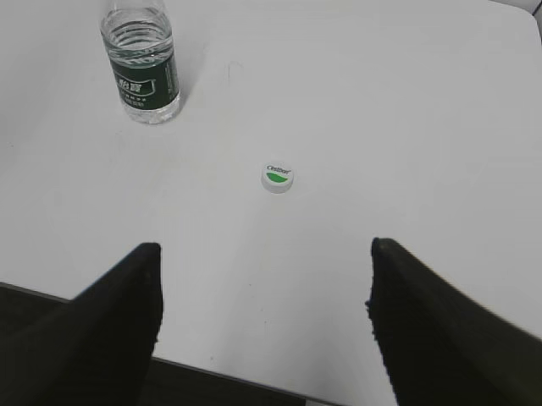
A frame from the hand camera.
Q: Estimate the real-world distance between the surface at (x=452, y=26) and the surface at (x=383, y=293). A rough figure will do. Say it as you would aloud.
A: Five hundred eighty-seven millimetres
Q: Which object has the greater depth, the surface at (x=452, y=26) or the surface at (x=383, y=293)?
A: The surface at (x=452, y=26)
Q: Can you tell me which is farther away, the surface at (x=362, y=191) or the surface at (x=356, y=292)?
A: The surface at (x=362, y=191)
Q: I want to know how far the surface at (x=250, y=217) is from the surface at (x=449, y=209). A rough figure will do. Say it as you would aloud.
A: Two hundred two millimetres
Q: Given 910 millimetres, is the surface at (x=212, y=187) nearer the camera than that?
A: Yes
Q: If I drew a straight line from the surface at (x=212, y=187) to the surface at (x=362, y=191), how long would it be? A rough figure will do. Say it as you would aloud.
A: One hundred fifty millimetres
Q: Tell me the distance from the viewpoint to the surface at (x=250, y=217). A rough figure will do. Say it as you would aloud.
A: Three hundred ninety-four millimetres
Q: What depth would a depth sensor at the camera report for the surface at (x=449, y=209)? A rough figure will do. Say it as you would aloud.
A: Four hundred twenty-two millimetres
